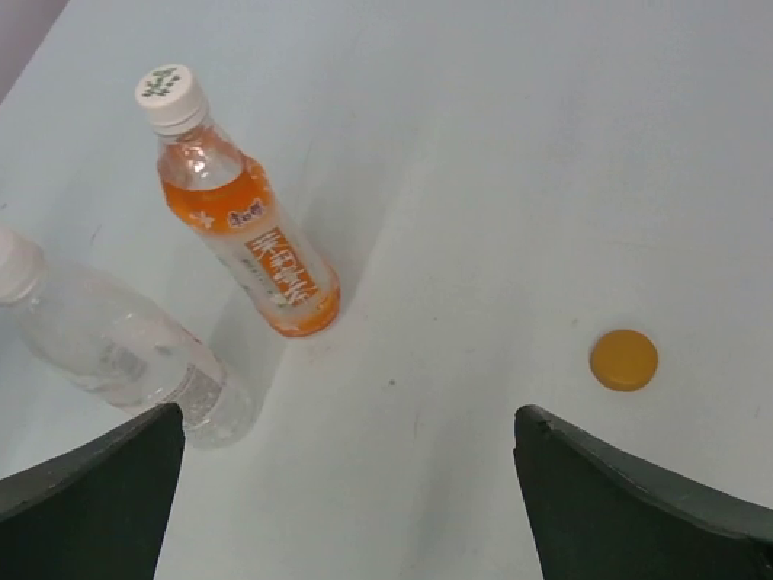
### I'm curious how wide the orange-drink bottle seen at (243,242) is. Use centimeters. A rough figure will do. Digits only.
5

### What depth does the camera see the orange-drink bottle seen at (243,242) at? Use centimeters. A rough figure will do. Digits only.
32

